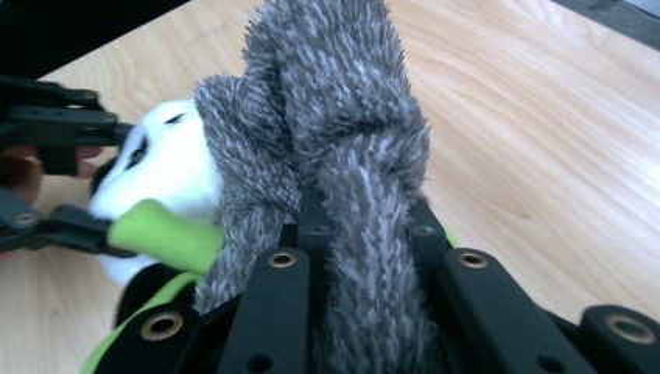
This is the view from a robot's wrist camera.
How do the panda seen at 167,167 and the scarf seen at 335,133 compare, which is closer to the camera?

The scarf.

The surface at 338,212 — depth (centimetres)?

8.1 centimetres.

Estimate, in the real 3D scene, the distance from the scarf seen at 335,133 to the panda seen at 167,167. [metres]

0.087 metres.

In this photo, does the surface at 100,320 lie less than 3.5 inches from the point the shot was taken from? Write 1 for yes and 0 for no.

0

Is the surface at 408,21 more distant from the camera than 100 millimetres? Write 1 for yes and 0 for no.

1

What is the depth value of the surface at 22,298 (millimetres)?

235 millimetres.

